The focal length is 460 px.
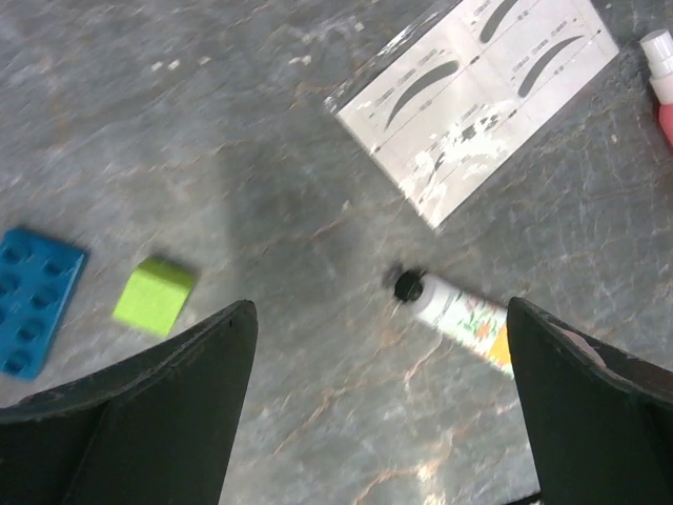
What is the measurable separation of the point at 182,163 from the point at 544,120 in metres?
0.195

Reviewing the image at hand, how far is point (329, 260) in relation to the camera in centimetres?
24.3

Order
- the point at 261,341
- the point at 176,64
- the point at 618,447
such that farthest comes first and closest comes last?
the point at 261,341 > the point at 176,64 > the point at 618,447

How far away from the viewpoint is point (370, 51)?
0.750 feet

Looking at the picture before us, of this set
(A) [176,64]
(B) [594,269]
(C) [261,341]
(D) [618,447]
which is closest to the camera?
(D) [618,447]

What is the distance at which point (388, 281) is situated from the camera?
25.0 cm

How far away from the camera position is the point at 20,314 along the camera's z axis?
21.6 cm

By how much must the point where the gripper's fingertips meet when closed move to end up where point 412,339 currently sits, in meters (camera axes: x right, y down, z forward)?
(0.030, 0.031, 0.110)

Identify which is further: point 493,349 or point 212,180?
point 493,349

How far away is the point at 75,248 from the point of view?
8.77 inches

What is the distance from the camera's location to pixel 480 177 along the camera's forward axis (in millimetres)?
247

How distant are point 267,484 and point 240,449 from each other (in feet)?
0.090

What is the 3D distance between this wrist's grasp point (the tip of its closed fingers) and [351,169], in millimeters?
108

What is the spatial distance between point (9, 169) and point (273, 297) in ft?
0.422

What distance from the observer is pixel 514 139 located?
0.247 metres

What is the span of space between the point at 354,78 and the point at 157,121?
97 millimetres

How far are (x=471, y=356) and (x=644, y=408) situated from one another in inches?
8.08

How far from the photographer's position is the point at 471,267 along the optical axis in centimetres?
25.6

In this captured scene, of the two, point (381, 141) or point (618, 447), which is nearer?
point (618, 447)

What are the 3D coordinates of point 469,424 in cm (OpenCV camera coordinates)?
(8.3, 10.7, 27.4)

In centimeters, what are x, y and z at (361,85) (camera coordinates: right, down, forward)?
(1.3, -8.5, 23.1)

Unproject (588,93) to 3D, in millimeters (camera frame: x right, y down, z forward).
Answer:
(147, -93, 249)

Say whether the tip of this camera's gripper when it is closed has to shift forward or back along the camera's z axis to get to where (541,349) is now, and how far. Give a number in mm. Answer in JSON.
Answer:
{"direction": "back", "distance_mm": 37}

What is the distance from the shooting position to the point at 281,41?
0.222 meters

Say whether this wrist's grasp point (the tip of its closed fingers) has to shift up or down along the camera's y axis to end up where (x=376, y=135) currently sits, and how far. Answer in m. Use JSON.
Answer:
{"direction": "up", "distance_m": 0.080}

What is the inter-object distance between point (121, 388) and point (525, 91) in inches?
9.55

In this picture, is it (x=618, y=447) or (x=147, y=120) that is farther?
(x=147, y=120)
